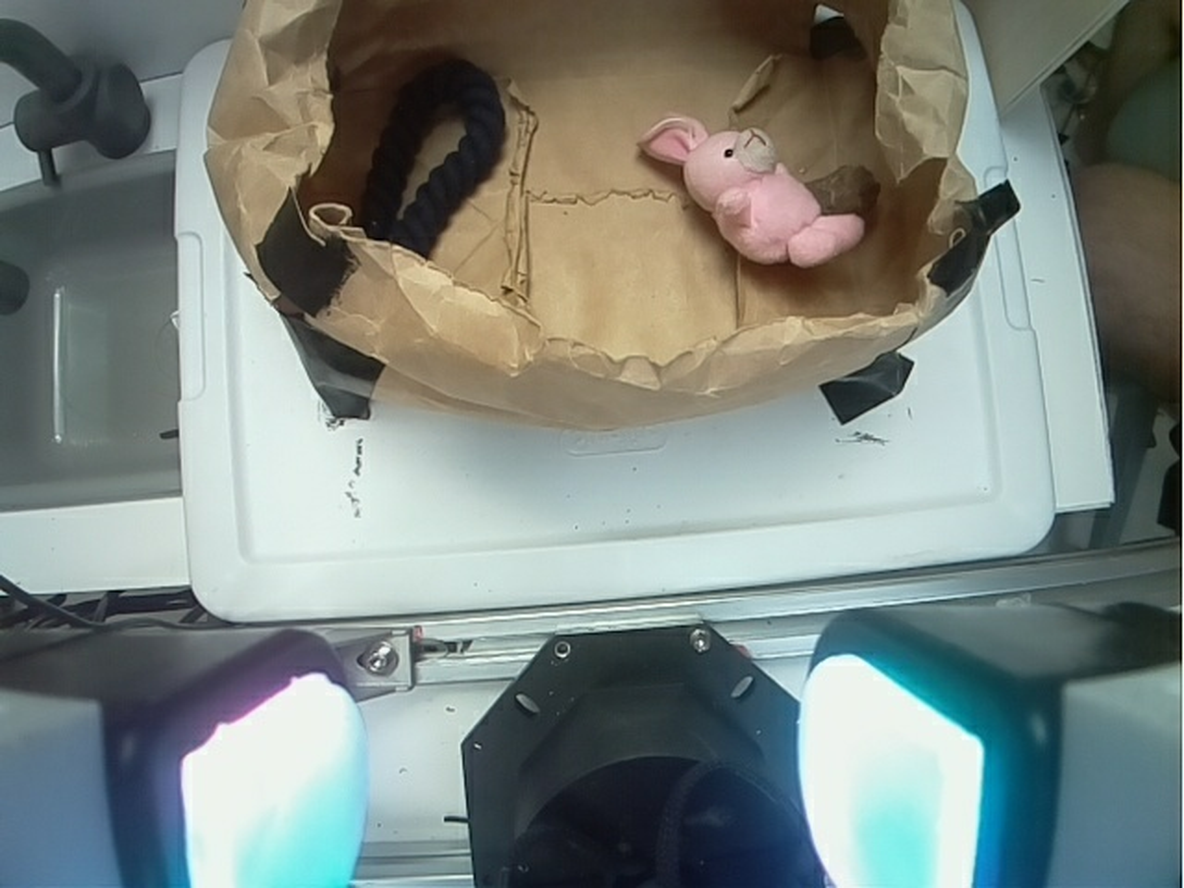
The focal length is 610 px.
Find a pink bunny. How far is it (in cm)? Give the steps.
Position in the image: (766, 213)
Opposite edges: (718, 225), (776, 160)
Span in pixels = sqrt((776 - 718)^2 + (225 - 160)^2) = 87 px
Actual span ≈ 3.5 cm
Depth = focal length * actual span / span in pixels = 610 * 3.5 / 87 = 24.5 cm
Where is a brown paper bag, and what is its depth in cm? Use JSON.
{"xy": [581, 300], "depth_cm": 28.3}
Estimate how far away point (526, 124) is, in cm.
28.7
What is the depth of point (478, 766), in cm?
25.6
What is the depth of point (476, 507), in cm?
27.9
